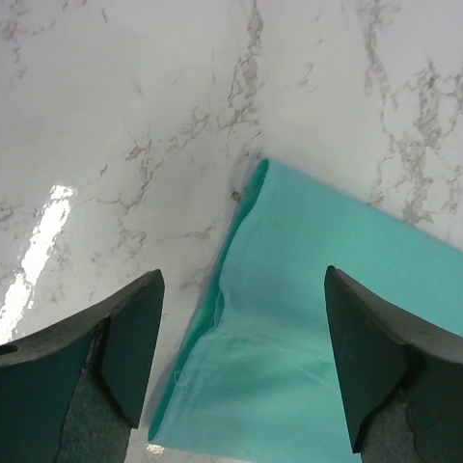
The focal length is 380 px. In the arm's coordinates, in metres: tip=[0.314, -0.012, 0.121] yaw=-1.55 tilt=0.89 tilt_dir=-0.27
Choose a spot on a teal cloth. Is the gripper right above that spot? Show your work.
Teal cloth: pixel (253, 393)
Spot straight below the gripper: (189, 255)
Error right in the image ≈ 0.046 m
Error up in the image ≈ -0.103 m
Image right, in the arm's axes = (cos(yaw), sin(yaw)) = (cos(-1.55), sin(-1.55)) = (0.021, -1.000)
Image up, in the arm's axes = (-sin(yaw), cos(yaw)) = (1.000, 0.021)
Move = error right * image right + error up * image up = 0.046 * (0.021, -1.000) + (-0.103) * (1.000, 0.021) = (-0.102, -0.048) m
Target = tip + move = (0.314, -0.012) + (-0.102, -0.048) = (0.212, -0.060) m
Length of the move = sqrt((-0.102)^2 + (-0.048)^2) = 0.113 m
Lined up (within 0.02 m)? 0.113 >= 0.02, so no
